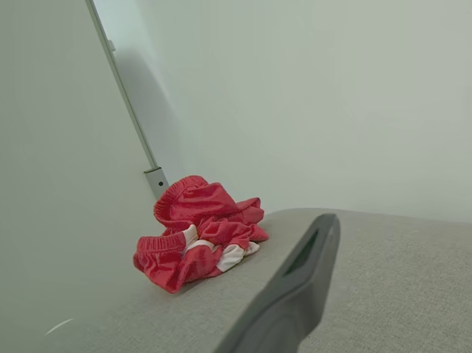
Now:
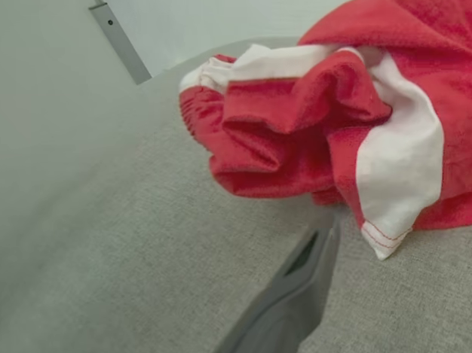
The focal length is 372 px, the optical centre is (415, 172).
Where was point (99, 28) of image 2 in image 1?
[150, 191]
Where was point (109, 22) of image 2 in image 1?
[160, 183]
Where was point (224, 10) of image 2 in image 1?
[265, 176]
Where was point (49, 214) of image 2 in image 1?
out of view
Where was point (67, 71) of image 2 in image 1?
[114, 230]
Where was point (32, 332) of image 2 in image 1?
out of view
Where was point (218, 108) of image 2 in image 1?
hidden
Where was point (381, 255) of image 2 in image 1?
out of view
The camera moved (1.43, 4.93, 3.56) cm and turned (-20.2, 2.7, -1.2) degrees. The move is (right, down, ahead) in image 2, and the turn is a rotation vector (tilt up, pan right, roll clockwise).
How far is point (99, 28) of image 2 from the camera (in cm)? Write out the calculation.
Same point in image 1: (150, 191)
Lens distortion: too large to triangulate
Depth ~ 93.3 cm
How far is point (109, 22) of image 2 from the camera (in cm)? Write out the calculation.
Same point in image 1: (160, 183)
Lens distortion: too large to triangulate
Depth ~ 95.2 cm
